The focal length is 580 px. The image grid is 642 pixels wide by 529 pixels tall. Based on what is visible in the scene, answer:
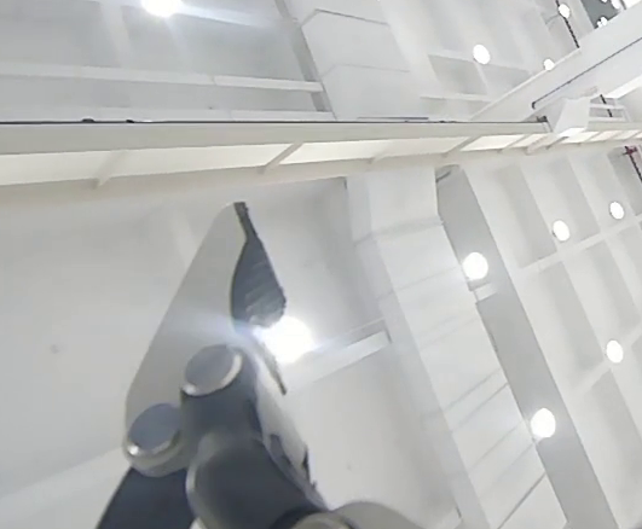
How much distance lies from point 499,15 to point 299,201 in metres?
3.17

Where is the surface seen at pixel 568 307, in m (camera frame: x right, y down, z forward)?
(2.129, 0.419, 4.741)

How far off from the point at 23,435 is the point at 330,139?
1.94 meters

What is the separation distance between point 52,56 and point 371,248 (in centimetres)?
204.1

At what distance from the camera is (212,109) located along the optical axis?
3.62 m

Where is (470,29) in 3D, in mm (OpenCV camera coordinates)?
(1380, -2182, 5104)

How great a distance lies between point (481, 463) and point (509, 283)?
1.36 m

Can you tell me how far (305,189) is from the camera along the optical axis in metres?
3.99

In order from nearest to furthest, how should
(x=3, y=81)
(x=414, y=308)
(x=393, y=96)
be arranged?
(x=3, y=81) < (x=414, y=308) < (x=393, y=96)

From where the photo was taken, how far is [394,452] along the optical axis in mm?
3848

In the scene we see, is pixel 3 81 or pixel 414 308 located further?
pixel 414 308

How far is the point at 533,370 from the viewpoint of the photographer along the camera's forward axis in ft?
14.69

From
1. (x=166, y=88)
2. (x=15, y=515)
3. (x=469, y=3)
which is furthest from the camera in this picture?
(x=469, y=3)

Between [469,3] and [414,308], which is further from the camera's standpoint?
[469,3]

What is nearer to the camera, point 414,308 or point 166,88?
point 166,88

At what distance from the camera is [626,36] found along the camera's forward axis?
458.4 cm

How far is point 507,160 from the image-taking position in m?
4.86

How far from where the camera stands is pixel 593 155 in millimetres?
5754

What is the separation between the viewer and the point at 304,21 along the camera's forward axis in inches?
157.75

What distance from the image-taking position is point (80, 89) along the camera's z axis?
127.50 inches

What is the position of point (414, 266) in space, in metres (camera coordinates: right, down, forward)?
(0.661, 0.030, 4.008)

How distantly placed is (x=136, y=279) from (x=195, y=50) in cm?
146.1

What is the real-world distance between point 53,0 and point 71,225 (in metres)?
1.22
